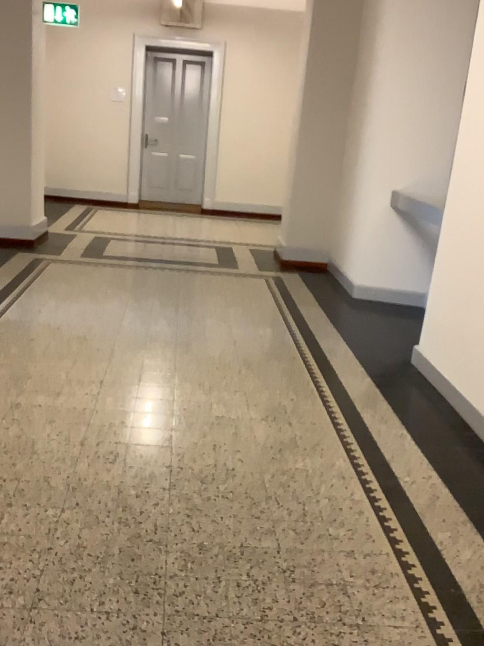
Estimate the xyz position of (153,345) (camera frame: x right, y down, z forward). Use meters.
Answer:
(-0.56, 0.14, 4.86)

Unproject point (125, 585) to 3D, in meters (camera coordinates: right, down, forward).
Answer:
(-0.37, 0.84, 2.40)

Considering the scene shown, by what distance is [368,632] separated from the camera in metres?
2.30

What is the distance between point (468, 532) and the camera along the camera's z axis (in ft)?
9.61

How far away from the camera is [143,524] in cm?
277

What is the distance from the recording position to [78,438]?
3.42m

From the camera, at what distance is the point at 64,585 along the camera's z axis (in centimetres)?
237

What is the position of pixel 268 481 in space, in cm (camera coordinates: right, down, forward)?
(11, 67, 321)

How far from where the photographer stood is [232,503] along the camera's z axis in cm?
300

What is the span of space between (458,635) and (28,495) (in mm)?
1601

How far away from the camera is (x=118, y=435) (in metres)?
3.50

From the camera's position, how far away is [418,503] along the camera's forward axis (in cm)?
313

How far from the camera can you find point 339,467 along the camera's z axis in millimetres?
3412

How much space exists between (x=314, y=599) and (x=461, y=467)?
4.31 feet
